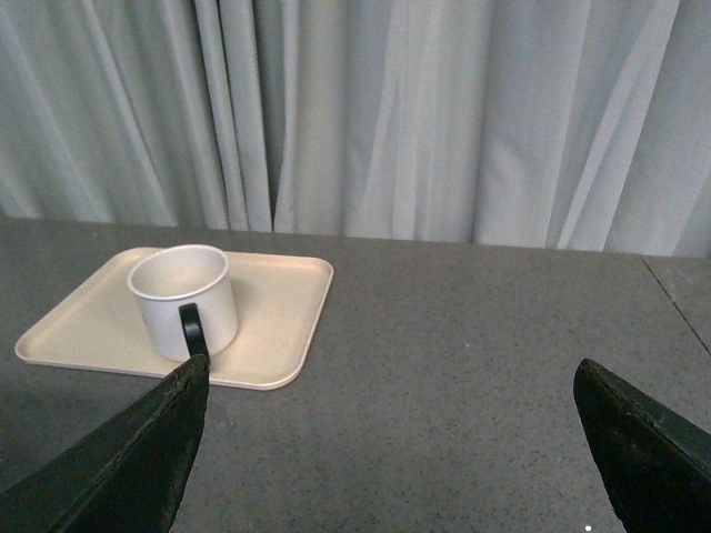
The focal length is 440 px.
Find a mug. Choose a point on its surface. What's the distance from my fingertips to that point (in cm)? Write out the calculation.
Where the fingertips would meet: pixel (390, 371), depth ≈ 10.0 cm
Mug: pixel (193, 299), depth ≈ 39.8 cm
Forward = object depth - fingertip depth = 39.8 - 10.0 = 29.8 cm
Right of the fingertips ≈ -15.4 cm
Down from the fingertips ≈ 0.2 cm
Distance = √(forward² + right² + down²) = √(29.8² + (-15.4)² + 0.2²) = 33.5 cm
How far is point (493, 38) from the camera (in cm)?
49.8
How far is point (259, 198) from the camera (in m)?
0.659
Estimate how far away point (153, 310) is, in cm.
39.9
